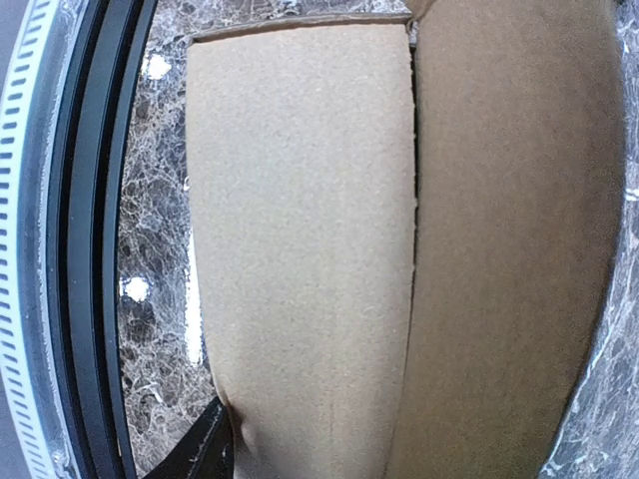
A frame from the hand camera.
How do pixel 62,322 and pixel 388,244 compare, which is closer to the camera?

pixel 388,244

Using depth, how far is pixel 54,293 from pixel 388,244 (cm)?

21.8 cm

If I'm looking through this camera, how far away is pixel 54,293 (cm)?

18.0 cm

Need depth of pixel 101,17 from the camera. Use cm.

16.6 cm

Compute the depth of pixel 269,278 in camera coordinates. Use cm.

7.6 cm

How far away does pixel 51,380 sit from the point where this was shot (cm)?

18.4 cm

I want to know how far pixel 169,169 is from the camera. Use cm.

17.6 cm

